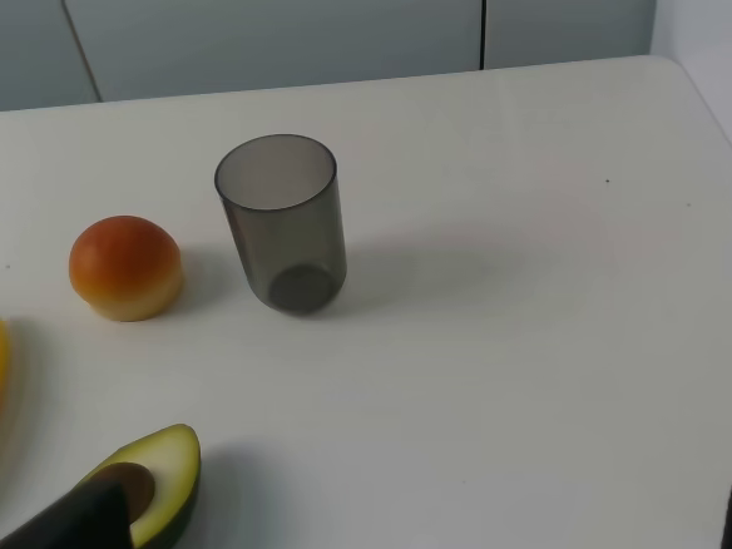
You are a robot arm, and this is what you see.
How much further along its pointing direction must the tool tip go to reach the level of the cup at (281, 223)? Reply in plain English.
0.29 metres along the approach axis.
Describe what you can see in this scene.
A white tabletop holds a see-through grey cup, a round orange-brown item that looks like a bun, and a halved avocado with its pit. Part of something yellow shows at the left edge, and a dark shape covers the bottom left corner. Grey panels are visible behind the table.
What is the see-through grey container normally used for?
It is normally used for holding drinks.
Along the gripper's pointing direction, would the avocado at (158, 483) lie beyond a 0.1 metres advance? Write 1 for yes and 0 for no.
1
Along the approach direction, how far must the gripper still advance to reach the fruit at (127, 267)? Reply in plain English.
Around 0.33 metres to go.
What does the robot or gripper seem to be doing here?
It seems to be reaching for or handling items on the table, possibly the halved avocado.
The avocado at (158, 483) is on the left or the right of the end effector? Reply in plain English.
Left.
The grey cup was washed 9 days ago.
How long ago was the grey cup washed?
9 days ago
